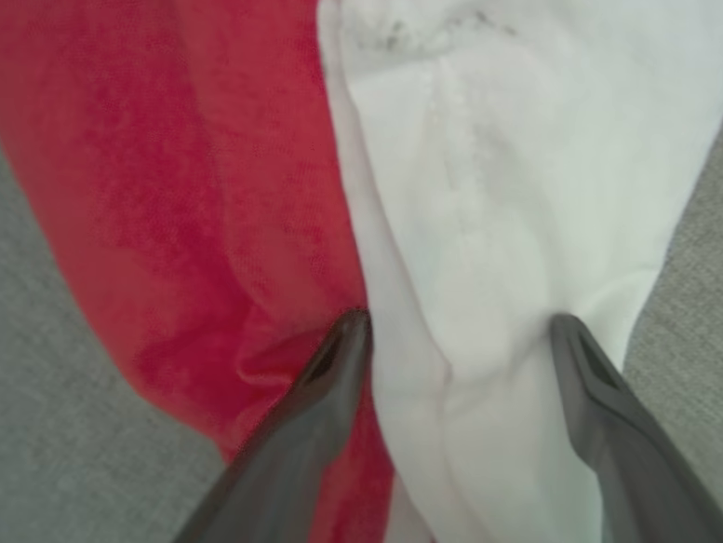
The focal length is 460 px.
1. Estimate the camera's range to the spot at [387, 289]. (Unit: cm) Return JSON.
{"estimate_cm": 9.5}
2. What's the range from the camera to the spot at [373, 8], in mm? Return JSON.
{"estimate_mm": 88}
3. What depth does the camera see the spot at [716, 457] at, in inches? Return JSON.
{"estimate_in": 3.5}
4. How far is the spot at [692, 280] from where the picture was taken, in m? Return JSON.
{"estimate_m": 0.085}
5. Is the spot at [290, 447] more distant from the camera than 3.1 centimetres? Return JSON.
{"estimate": true}
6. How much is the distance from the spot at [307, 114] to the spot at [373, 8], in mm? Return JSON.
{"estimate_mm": 23}
